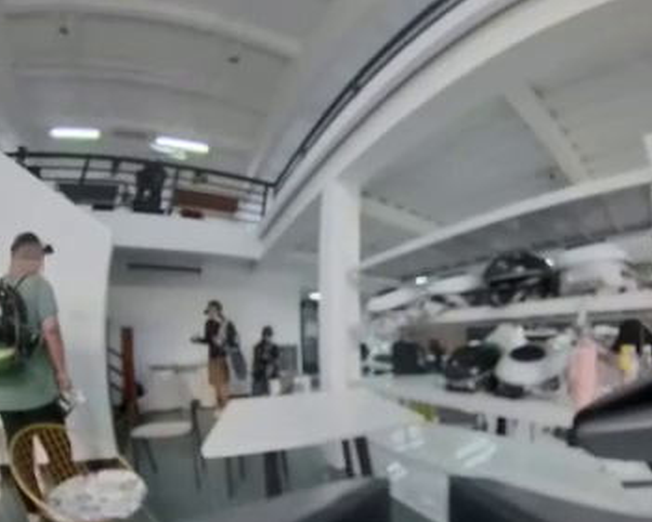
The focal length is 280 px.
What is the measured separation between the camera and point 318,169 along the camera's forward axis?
271.4cm

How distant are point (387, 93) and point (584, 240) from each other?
1.541 meters

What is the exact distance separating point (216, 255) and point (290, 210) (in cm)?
157.4

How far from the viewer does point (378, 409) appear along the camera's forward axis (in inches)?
38.43

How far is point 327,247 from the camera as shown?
2295mm

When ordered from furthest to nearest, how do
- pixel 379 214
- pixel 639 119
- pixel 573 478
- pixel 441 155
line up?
1. pixel 379 214
2. pixel 441 155
3. pixel 639 119
4. pixel 573 478

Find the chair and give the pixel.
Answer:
(99,496)

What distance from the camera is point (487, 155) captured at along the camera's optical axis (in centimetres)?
219.4

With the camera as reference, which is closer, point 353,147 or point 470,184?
point 353,147

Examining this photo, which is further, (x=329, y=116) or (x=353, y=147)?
(x=329, y=116)

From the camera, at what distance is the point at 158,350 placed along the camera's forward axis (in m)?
4.174

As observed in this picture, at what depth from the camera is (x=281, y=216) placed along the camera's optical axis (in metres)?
3.691

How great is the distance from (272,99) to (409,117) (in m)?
4.757

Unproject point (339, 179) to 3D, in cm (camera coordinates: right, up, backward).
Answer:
(9.0, 67.0, -237.9)

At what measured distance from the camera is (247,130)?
20.549 ft

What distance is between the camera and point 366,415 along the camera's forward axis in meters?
0.902

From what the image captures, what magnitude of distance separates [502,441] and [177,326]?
4692 mm

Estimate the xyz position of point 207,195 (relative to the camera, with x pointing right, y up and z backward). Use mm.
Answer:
(-1842, 1033, -4563)
